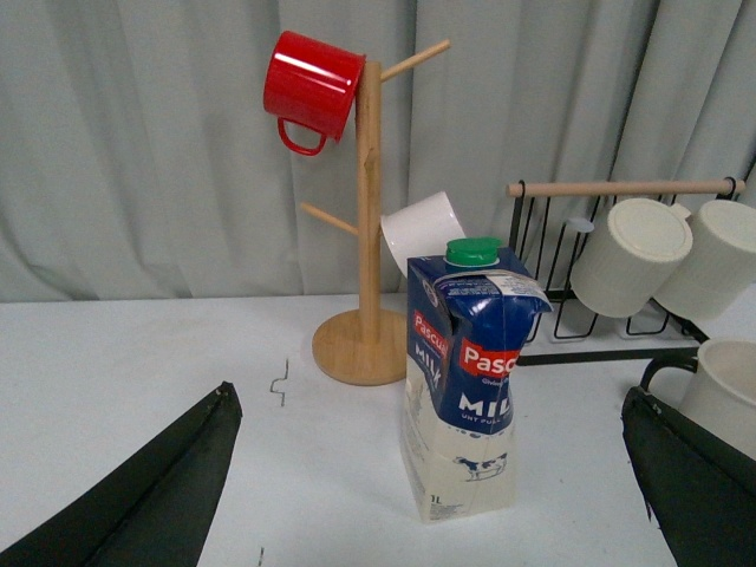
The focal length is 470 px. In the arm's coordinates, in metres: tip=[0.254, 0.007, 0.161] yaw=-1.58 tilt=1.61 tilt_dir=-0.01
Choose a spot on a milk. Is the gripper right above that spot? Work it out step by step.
Milk: pixel (467, 378)
Going straight down, the gripper lands: below the image
Gap right in the image ~ 0.041 m
Gap up in the image ~ 0.123 m
Image right, in the arm's axes = (cos(yaw), sin(yaw)) = (cos(-1.58), sin(-1.58)) = (-0.009, -1.000)
Image up, in the arm's axes = (-sin(yaw), cos(yaw)) = (1.000, -0.009)
Move = gap right * image right + gap up * image up = 0.041 * (-0.009, -1.000) + 0.123 * (1.000, -0.009) = (0.123, -0.042) m
Goal = tip + move = (0.254, 0.007) + (0.123, -0.042) = (0.377, -0.035) m
Length of the move = sqrt(0.123**2 + (-0.042)**2) = 0.130 m
Lined up (within 0.02 m)? 0.130 >= 0.02, so no
